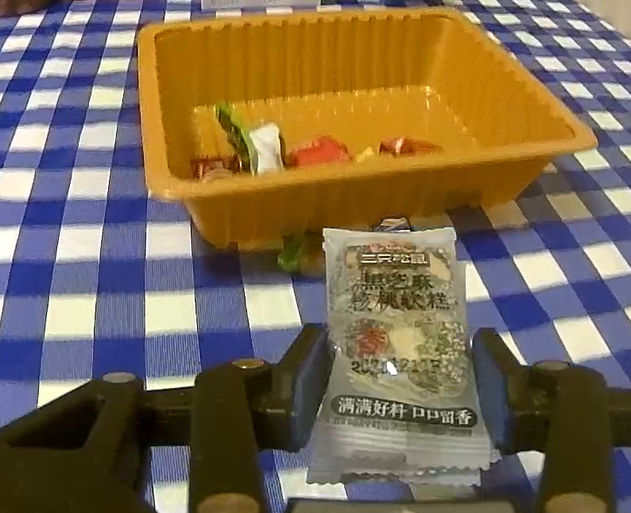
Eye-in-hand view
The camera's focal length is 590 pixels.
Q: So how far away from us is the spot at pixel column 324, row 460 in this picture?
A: The spot at pixel column 324, row 460 lies at roughly 13.9 centimeters from the camera.
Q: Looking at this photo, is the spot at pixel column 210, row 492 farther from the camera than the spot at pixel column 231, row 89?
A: No.
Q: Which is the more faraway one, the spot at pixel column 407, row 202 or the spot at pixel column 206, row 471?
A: Between the spot at pixel column 407, row 202 and the spot at pixel column 206, row 471, the greater distance from the camera belongs to the spot at pixel column 407, row 202.
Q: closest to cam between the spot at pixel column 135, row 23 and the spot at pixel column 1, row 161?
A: Of the spot at pixel column 135, row 23 and the spot at pixel column 1, row 161, the camera is closer to the spot at pixel column 1, row 161.
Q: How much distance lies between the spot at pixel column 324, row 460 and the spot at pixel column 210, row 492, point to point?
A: The 3D distance between the spot at pixel column 324, row 460 and the spot at pixel column 210, row 492 comes to 7.4 centimeters.
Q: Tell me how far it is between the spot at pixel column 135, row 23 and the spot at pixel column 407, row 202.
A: As the crow flies, the spot at pixel column 135, row 23 to the spot at pixel column 407, row 202 is 37.2 centimeters.
